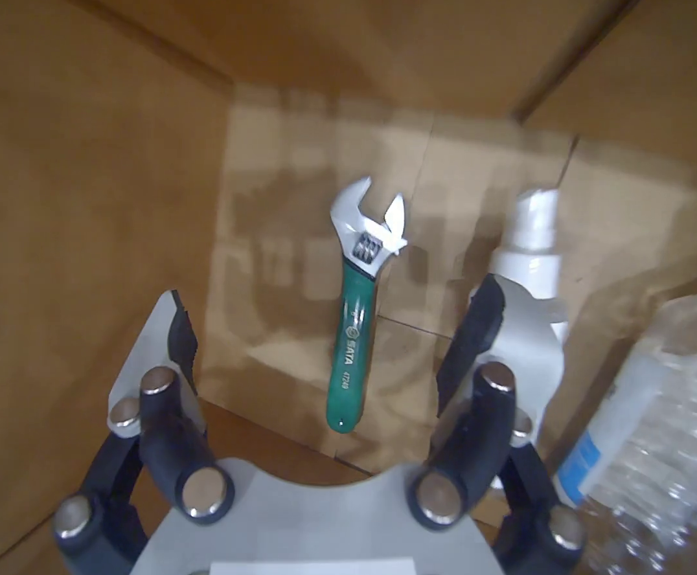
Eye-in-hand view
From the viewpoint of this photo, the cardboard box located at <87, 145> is 10.4 centimeters away.
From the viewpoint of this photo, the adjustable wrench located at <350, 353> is 17.7 centimeters away.
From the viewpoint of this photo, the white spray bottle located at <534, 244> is 13.4 centimeters away.
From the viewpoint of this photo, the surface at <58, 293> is 11.1 centimeters away.
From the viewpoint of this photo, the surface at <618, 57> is 7.3 centimeters away.
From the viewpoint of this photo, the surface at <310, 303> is 18.8 centimeters away.
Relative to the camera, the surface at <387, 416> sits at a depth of 19.1 centimeters.
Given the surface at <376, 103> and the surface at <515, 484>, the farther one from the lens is the surface at <376, 103>.
